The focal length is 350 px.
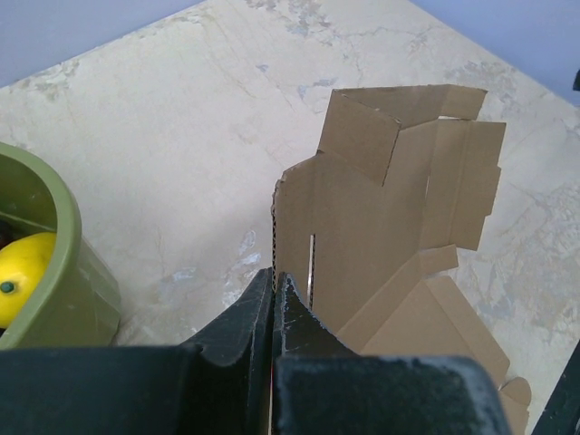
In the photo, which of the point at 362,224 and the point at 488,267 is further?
the point at 488,267

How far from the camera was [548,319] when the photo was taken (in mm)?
385

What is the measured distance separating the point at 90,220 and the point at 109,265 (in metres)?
0.06

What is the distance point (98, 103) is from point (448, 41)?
0.56 metres

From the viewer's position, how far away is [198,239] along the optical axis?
38.1 cm

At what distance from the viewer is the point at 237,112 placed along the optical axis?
1.544ft

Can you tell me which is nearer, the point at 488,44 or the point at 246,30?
the point at 246,30

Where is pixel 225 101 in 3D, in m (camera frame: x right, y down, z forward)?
(-0.096, -0.161, 0.478)

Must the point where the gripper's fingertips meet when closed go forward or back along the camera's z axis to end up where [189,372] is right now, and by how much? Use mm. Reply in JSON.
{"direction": "back", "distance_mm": 111}

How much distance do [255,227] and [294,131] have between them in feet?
0.49

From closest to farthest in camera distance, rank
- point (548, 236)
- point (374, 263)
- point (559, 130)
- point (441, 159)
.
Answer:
point (374, 263), point (441, 159), point (548, 236), point (559, 130)

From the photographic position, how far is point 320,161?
0.527 feet

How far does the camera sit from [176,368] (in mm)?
33

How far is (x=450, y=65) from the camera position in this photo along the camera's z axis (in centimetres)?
57.0

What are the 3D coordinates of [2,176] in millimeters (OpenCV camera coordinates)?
(-203, -31, 241)

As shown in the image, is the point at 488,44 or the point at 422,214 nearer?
the point at 422,214

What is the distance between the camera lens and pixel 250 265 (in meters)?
0.38

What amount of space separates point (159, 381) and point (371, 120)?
5.41 inches

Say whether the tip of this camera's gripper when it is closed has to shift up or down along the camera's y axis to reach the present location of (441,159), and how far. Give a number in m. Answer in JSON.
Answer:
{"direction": "up", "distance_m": 0.075}

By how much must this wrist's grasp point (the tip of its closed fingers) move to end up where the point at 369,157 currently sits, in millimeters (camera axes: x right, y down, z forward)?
(41, -52, 8)

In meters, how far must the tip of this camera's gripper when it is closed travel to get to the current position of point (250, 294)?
0.04

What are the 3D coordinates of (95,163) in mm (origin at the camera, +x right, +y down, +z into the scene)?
(-235, -67, 410)

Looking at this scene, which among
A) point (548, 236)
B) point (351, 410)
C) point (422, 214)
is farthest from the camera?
point (548, 236)

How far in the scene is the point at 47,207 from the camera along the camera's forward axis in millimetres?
261

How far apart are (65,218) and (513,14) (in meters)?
0.71

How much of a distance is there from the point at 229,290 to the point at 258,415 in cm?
29.5

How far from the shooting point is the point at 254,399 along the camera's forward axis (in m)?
0.07
